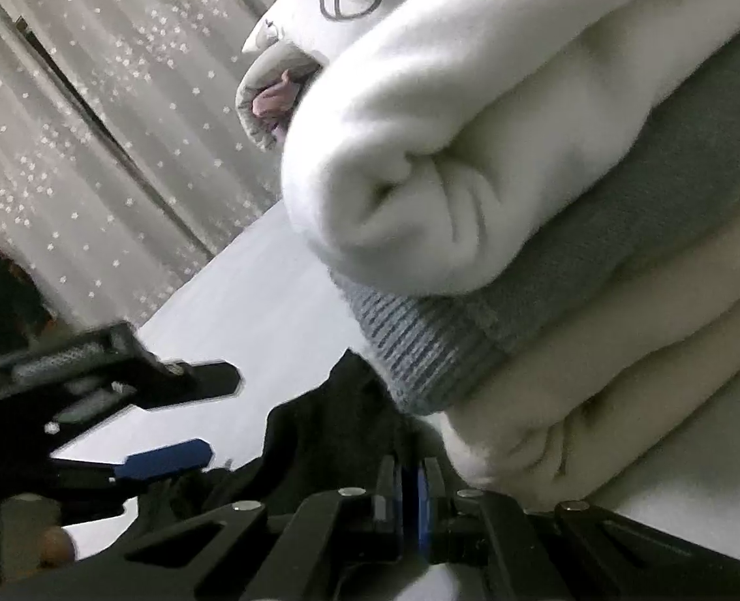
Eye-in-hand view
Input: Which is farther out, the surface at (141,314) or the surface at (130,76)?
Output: surface at (141,314)
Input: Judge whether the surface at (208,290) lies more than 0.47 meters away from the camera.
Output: Yes.
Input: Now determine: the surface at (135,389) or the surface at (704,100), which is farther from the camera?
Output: surface at (135,389)
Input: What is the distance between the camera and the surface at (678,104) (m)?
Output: 0.078
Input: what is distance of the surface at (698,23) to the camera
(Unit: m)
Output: 0.066
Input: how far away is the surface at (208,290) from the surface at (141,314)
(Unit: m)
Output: 1.774
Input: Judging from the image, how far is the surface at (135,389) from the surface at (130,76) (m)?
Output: 2.422
